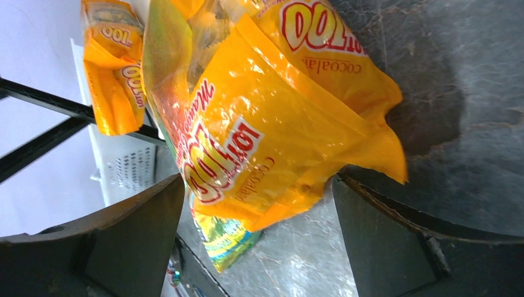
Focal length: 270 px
The distance between the lens and the orange bag at x=272, y=93 is 3.9 inches.
The arm's lateral step to align the jaws with the orange bag at x=272, y=93 is 0.2 inches to the right.
